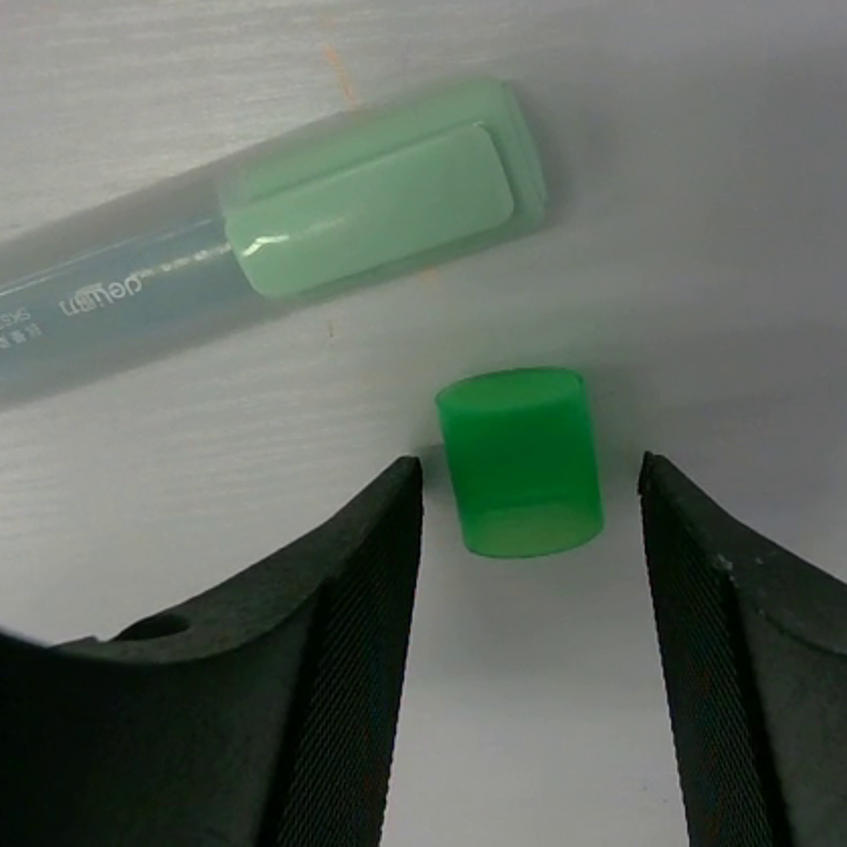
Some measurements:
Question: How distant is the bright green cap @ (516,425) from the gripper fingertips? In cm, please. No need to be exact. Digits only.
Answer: 2

